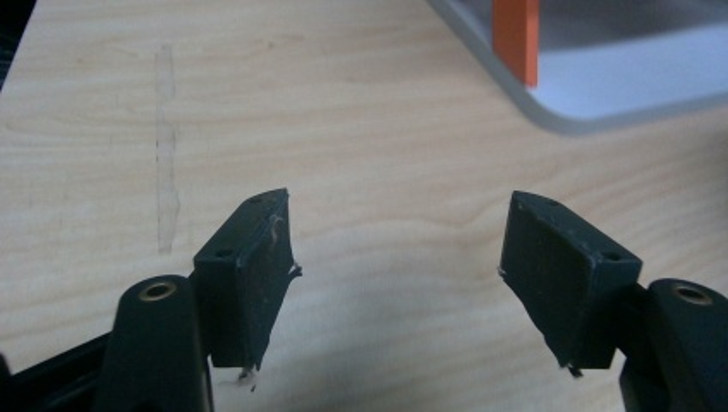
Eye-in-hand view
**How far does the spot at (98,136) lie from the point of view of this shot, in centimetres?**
Roughly 18.0 centimetres.

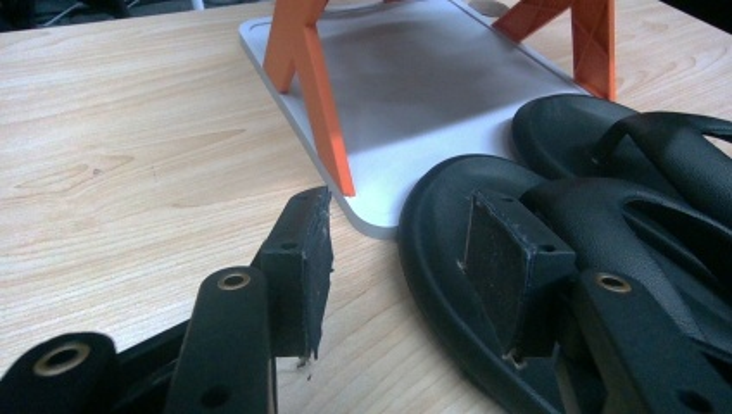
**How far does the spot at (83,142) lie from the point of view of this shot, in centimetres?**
Roughly 24.5 centimetres.

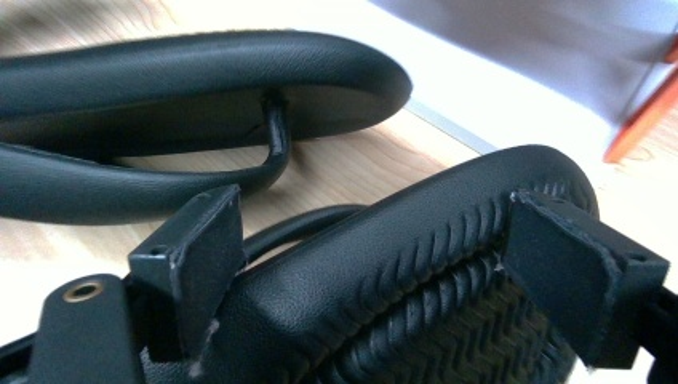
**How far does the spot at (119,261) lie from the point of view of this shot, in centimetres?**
Roughly 17.8 centimetres.

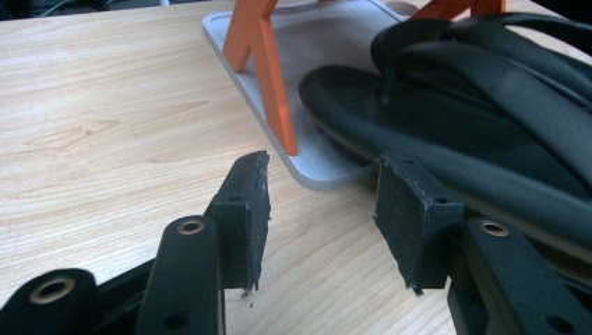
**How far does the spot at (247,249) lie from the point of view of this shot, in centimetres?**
Roughly 7.8 centimetres.

